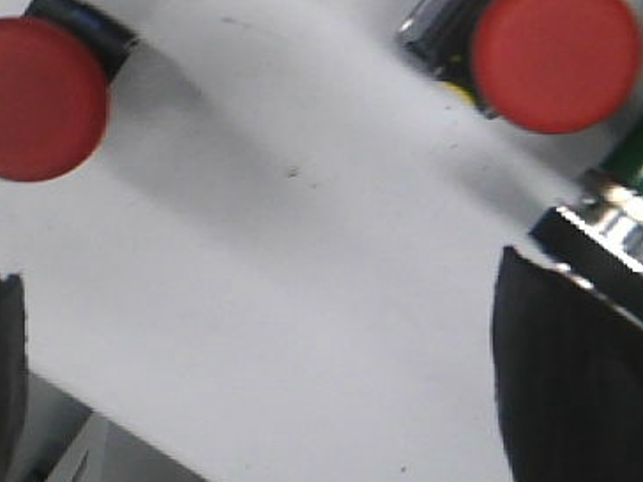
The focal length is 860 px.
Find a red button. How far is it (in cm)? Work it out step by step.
Position in the image: (18, 85)
Edges: (20, 18), (20, 180)
Size in pixels = 180 − 18 = 162 px
Physical size ≈ 3.6 cm
Depth = focal length × physical size ÷ size in pixels = 860 × 3.6 ÷ 162 = 19.1 cm
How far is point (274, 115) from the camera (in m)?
0.273
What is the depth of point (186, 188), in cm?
27.6
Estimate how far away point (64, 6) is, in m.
0.235
